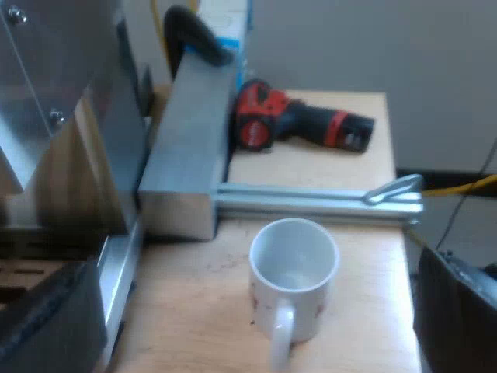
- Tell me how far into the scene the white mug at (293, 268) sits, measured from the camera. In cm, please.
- 48.9cm.
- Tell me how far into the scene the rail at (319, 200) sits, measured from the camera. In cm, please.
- 56.9cm.
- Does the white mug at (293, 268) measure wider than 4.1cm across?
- Yes.
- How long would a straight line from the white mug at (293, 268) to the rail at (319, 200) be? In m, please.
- 0.112m.
